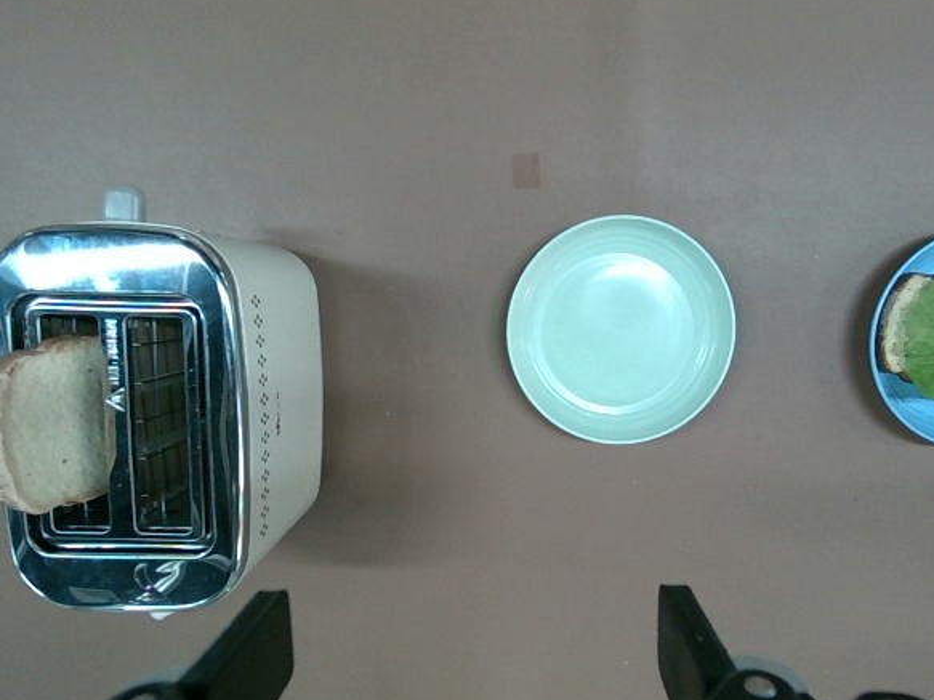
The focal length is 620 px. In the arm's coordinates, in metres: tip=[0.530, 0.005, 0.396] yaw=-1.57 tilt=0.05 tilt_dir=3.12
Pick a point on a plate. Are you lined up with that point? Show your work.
Plate: pixel (620, 327)
Going straight down, the gripper lands at: (507, 376)
Offset right in the picture ≈ 0.102 m
Offset up in the picture ≈ 0.044 m
Picture right, in the arm's axes = (cos(yaw), sin(yaw)) = (cos(-1.57), sin(-1.57)) = (0.001, -1.000)
Picture up, in the arm's axes = (-sin(yaw), cos(yaw)) = (1.000, 0.001)
Move = offset right × picture right + offset up × picture up = 0.102 × (0.001, -1.000) + 0.044 × (1.000, 0.001) = (0.044, -0.102) m
New position = tip + move = (0.530, 0.005) + (0.044, -0.102) = (0.574, -0.097) m
Distance to move = √(0.044² + (-0.102)²) = 0.111 m
Lined up (within 0.02 m)? 0.111 ≥ 0.02, so no
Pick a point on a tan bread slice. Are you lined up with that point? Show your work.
Tan bread slice: pixel (58, 447)
Going straight down, the gripper lands at: (507, 376)
Offset right in the picture ≈ -0.268 m
Offset up in the picture ≈ -0.010 m
Picture right, in the arm's axes = (cos(yaw), sin(yaw)) = (cos(-1.57), sin(-1.57)) = (0.001, -1.000)
Picture up, in the arm's axes = (-sin(yaw), cos(yaw)) = (1.000, 0.001)
Move = offset right × picture right + offset up × picture up = -0.268 × (0.001, -1.000) + (-0.010) × (1.000, 0.001) = (-0.010, 0.268) m
New position = tip + move = (0.530, 0.005) + (-0.010, 0.268) = (0.520, 0.273) m
Distance to move = √((-0.010)² + 0.268²) = 0.268 m
Lined up (within 0.02 m)? 0.268 ≥ 0.02, so no
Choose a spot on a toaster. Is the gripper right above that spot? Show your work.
Toaster: pixel (204, 321)
Going straight down, the gripper lands at: (507, 376)
Offset right in the picture ≈ -0.181 m
Offset up in the picture ≈ 0.064 m
Picture right, in the arm's axes = (cos(yaw), sin(yaw)) = (cos(-1.57), sin(-1.57)) = (0.001, -1.000)
Picture up, in the arm's axes = (-sin(yaw), cos(yaw)) = (1.000, 0.001)
Move = offset right × picture right + offset up × picture up = -0.181 × (0.001, -1.000) + 0.064 × (1.000, 0.001) = (0.064, 0.181) m
New position = tip + move = (0.530, 0.005) + (0.064, 0.181) = (0.594, 0.186) m
Distance to move = √(0.064² + 0.181²) = 0.192 m
Lined up (within 0.02 m)? 0.192 ≥ 0.02, so no
